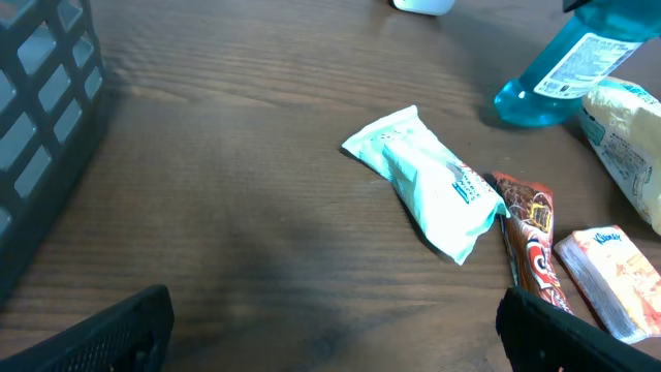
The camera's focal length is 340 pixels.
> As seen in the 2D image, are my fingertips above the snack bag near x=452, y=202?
no
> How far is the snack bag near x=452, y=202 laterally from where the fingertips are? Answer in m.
right 0.083
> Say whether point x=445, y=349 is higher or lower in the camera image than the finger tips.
lower
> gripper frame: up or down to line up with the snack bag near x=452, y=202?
down
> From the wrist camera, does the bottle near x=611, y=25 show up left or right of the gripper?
right
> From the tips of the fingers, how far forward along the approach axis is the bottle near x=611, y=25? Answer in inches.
7.2
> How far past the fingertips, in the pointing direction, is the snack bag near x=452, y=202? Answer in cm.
13.1
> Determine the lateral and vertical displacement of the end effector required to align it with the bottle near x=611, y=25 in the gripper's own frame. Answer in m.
right 0.192, up 0.071
